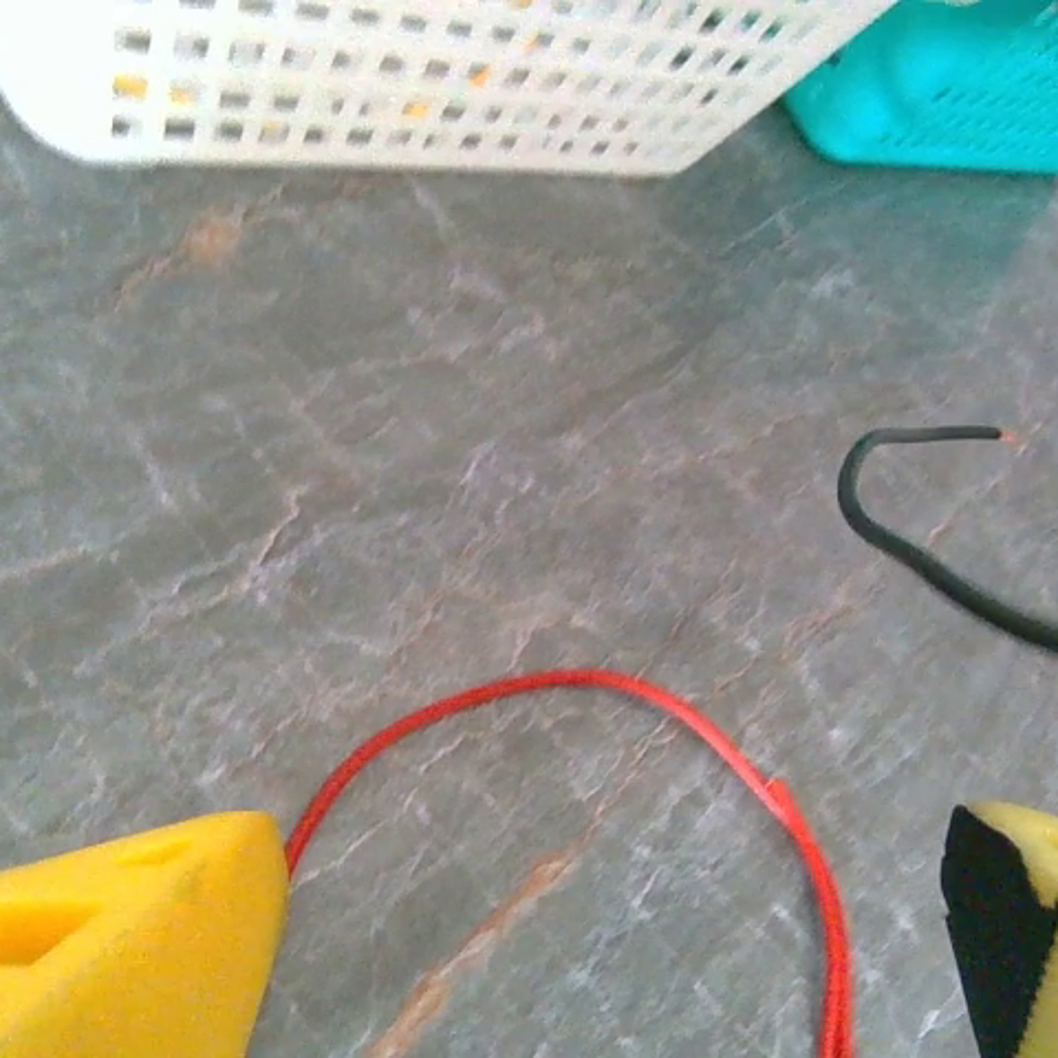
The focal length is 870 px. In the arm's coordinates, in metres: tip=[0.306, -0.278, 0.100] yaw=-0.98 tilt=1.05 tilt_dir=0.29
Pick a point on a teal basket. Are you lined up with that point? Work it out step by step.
Teal basket: at (1017, 87)
Where the gripper would land, going straight down: (403, 928)
Offset right in the picture ~ 0.177 m
Offset up in the picture ~ 0.281 m
Picture right, in the arm's axes = (cos(yaw), sin(yaw)) = (cos(-0.98), sin(-0.98)) = (0.557, -0.830)
Picture up, in the arm's axes = (-sin(yaw), cos(yaw)) = (0.830, 0.557)
Move = offset right * picture right + offset up * picture up = 0.177 * (0.557, -0.830) + 0.281 * (0.830, 0.557) = (0.332, 0.010) m
Target = tip + move = (0.306, -0.278) + (0.332, 0.010) = (0.638, -0.268) m
Length of the move = sqrt(0.332**2 + 0.010**2) = 0.332 m
Lined up (within 0.02 m)? 0.332 >= 0.02, so no
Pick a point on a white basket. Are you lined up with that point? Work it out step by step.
White basket: at (571, 87)
Where the gripper would land, going straight down: (403, 928)
Offset right in the picture ~ 0.007 m
Offset up in the picture ~ 0.189 m
Picture right, in the arm's axes = (cos(yaw), sin(yaw)) = (cos(-0.98), sin(-0.98)) = (0.557, -0.830)
Picture up, in the arm's axes = (-sin(yaw), cos(yaw)) = (0.830, 0.557)
Move = offset right * picture right + offset up * picture up = 0.007 * (0.557, -0.830) + 0.189 * (0.830, 0.557) = (0.161, 0.099) m
Target = tip + move = (0.306, -0.278) + (0.161, 0.099) = (0.467, -0.179) m
Length of the move = sqrt(0.161**2 + 0.099**2) = 0.189 m
Lined up (within 0.02 m)? 0.189 >= 0.02, so no
